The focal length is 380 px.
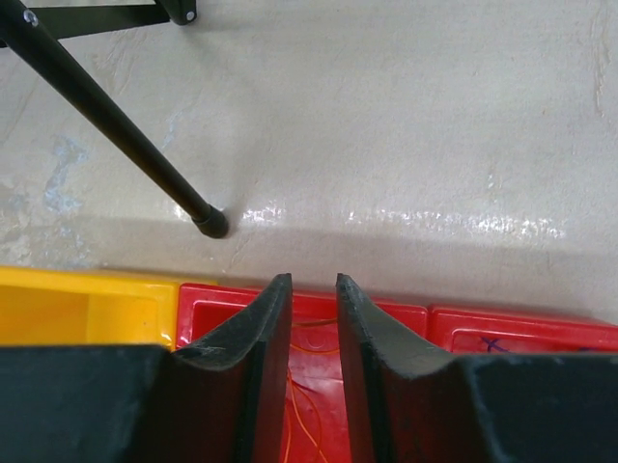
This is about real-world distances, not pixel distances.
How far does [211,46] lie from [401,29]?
0.131 meters

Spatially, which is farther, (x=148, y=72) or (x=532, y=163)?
(x=148, y=72)

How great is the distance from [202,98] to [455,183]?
0.600ft

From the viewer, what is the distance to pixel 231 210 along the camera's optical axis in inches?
10.40

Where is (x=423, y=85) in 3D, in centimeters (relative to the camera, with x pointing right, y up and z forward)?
(6.9, 9.9, 24.6)

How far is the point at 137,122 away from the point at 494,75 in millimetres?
247

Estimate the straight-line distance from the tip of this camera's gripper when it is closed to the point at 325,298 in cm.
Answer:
3.1

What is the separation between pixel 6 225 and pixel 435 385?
14.02 inches

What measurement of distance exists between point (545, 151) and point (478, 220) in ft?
0.192

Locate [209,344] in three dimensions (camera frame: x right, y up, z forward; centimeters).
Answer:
(-2.2, -2.2, 7.8)

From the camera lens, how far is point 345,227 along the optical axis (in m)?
0.253

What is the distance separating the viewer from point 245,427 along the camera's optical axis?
0.203 ft

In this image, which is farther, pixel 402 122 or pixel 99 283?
pixel 402 122

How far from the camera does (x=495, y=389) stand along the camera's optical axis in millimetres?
31

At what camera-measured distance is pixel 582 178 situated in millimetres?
232

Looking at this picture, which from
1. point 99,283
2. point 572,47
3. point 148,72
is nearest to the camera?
point 99,283

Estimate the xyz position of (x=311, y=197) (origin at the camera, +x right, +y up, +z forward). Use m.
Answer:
(-0.004, 0.027, 0.256)

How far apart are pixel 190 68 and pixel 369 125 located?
134mm

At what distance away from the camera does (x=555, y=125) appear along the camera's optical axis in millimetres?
234

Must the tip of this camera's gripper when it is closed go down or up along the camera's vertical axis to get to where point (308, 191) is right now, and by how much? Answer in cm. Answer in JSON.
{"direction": "up", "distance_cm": 4.9}

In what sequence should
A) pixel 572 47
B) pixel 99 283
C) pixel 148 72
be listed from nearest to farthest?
pixel 99 283 < pixel 572 47 < pixel 148 72

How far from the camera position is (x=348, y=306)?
0.110 m

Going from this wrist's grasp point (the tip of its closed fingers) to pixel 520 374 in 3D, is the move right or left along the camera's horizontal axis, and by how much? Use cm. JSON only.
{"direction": "right", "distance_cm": 1.9}

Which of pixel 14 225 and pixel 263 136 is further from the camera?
pixel 14 225

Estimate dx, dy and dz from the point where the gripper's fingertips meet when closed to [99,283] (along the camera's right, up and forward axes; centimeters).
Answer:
(-11.0, -0.6, 4.4)

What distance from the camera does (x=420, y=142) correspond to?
0.807 ft

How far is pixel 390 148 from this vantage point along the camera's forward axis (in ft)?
0.816
